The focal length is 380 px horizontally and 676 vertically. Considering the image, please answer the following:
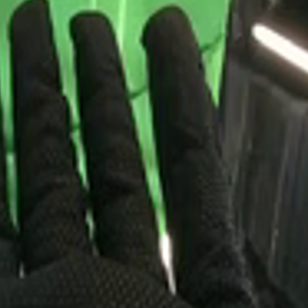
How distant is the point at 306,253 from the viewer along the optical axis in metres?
2.493

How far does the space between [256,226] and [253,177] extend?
0.207 metres

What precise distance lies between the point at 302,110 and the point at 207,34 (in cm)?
111.0

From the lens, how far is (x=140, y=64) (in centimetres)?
151.9

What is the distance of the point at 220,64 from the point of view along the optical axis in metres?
1.591

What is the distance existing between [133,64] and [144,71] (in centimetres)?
4.5

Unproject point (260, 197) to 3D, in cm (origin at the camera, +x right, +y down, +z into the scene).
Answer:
(74.4, 16.6, 285.8)

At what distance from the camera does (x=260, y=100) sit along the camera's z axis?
276.0 centimetres

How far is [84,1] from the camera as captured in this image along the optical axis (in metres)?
1.394

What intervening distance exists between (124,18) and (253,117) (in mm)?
1611

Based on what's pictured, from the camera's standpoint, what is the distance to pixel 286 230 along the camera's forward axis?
8.657 feet

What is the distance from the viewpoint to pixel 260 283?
2951 mm

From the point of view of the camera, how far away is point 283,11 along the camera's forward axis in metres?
2.532

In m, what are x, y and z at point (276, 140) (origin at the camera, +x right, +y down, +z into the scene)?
(0.805, -0.057, 2.661)

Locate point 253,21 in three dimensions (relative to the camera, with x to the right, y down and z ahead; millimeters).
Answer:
(695, -536, 2760)

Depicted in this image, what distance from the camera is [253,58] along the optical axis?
9.064 feet
